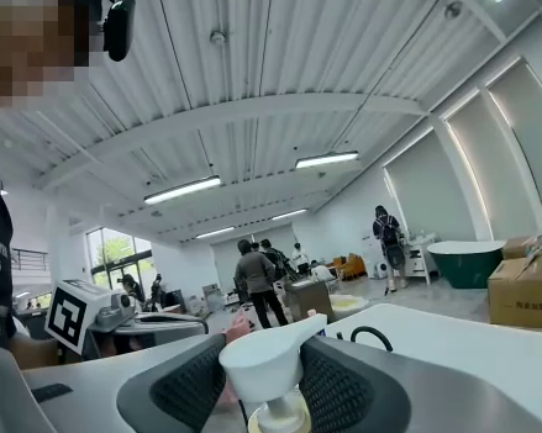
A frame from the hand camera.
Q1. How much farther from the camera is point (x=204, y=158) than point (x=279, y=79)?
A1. Approximately 0.88 meters

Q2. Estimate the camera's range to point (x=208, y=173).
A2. Approximately 2.99 meters

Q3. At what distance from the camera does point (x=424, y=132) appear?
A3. Approximately 2.71 meters

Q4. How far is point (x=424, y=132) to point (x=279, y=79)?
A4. Approximately 2.84 meters

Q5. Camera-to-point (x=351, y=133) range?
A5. Approximately 3.00 meters

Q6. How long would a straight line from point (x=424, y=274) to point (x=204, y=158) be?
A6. Approximately 4.13 meters

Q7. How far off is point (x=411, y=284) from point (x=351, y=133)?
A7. Approximately 2.98 meters

